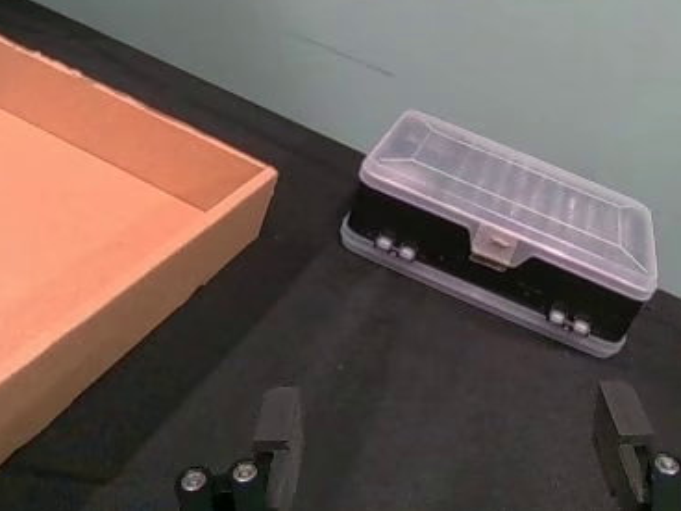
### Longest side of the box — how long?
[a] 4 inches
[b] 6 inches
[c] 10 inches
[b] 6 inches

